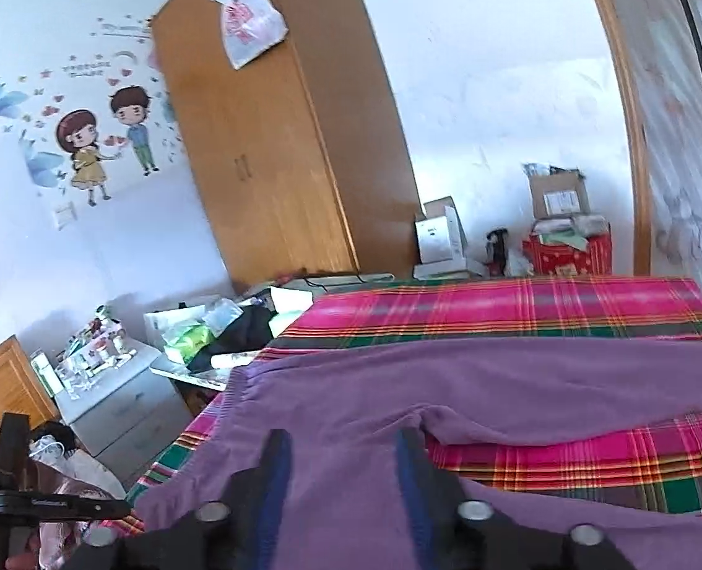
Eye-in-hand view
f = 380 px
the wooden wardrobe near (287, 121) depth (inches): 49
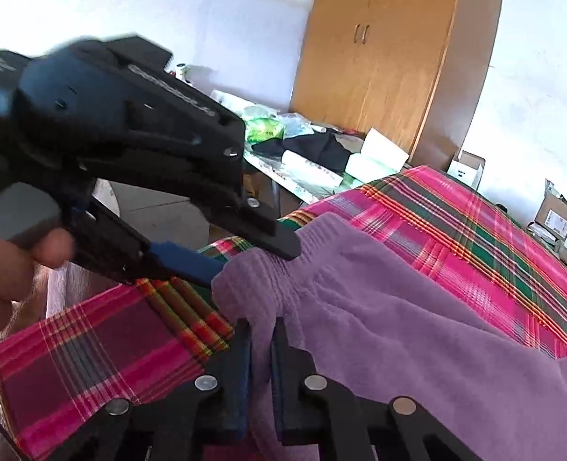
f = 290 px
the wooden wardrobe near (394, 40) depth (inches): 37
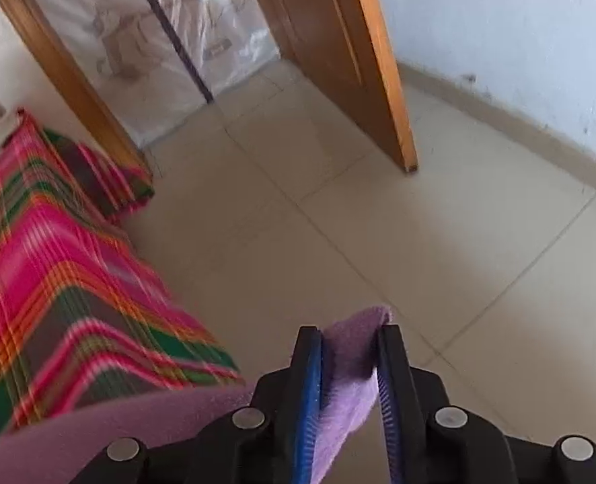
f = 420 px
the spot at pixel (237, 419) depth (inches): 3
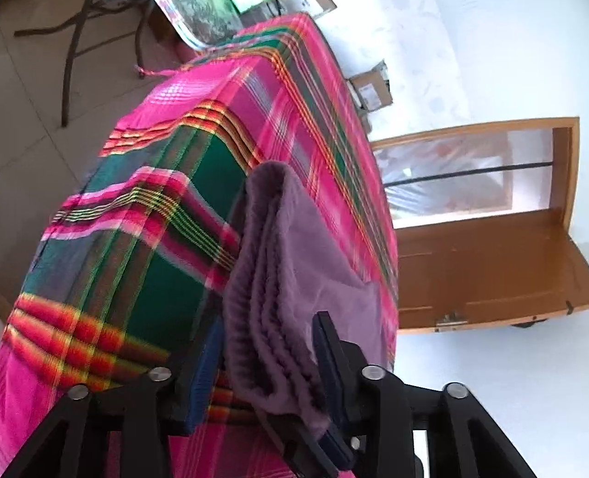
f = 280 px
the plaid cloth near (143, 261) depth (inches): 4
